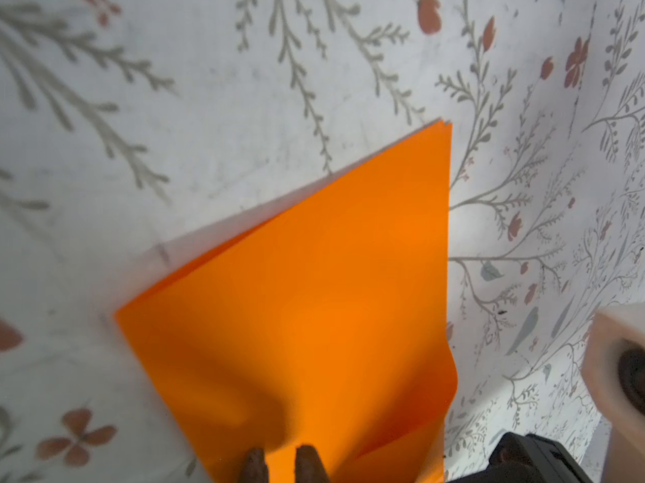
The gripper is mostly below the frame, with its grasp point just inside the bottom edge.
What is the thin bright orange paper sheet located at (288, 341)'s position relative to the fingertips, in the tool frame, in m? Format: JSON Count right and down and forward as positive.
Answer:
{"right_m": 0.002, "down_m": -0.034, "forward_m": 0.008}
